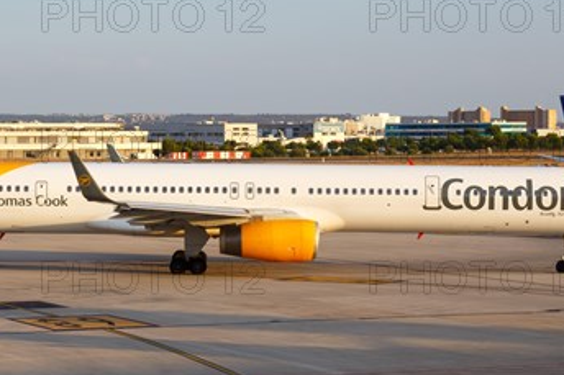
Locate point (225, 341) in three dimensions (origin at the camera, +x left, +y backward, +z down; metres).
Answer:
(1.28, -27.93, 3.48)

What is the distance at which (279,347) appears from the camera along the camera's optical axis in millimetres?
27183

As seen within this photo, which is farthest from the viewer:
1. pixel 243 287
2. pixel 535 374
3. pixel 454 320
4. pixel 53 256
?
pixel 53 256

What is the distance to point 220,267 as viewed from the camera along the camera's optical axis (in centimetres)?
4316

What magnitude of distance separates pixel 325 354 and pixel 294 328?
3.63 m

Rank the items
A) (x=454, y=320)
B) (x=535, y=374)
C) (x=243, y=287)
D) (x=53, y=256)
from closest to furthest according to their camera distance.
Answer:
(x=535, y=374) → (x=454, y=320) → (x=243, y=287) → (x=53, y=256)

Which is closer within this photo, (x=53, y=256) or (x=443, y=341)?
(x=443, y=341)

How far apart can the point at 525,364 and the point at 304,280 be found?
14531 millimetres

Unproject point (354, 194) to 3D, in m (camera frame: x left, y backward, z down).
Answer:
(-2.48, -42.56, 0.23)

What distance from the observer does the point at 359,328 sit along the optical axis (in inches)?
1189

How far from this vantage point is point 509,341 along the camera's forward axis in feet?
94.6

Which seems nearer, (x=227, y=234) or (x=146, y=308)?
(x=146, y=308)

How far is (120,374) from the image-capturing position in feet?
78.3

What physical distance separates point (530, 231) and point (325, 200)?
7322 mm

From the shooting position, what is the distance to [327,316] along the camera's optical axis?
32.0 m

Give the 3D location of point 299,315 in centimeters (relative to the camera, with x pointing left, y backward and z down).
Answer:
(-44, -3224, 332)

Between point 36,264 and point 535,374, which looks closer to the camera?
point 535,374

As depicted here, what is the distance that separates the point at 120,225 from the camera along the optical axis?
41108 millimetres

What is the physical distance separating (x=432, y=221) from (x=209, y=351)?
1778cm

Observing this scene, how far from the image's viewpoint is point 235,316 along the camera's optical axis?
104ft

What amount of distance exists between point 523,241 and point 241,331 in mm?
31154

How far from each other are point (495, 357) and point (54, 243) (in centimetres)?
2983

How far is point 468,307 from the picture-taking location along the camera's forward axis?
34.6m
